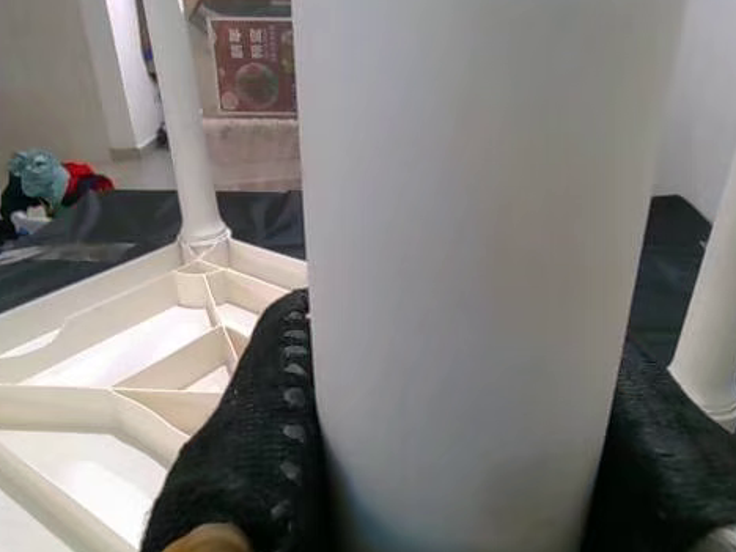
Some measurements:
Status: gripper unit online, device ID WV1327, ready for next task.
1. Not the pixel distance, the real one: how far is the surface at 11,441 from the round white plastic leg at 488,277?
about 41.5 centimeters
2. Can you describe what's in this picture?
A close view of an upside-down white table or stool with round legs, with black gripper fingers on either side of the nearest leg and a box and a pile of cloth in the background.
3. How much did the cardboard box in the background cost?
Can't tell from the photo.
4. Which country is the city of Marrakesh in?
Marrakesh is in Morocco.
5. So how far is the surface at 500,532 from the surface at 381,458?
about 1.4 centimeters
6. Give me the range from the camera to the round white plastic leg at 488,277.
about 5.3 centimeters
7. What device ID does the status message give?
The device ID is WV1327.
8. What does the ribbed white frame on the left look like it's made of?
Molded plastic.
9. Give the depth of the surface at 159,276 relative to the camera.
about 57.8 centimeters
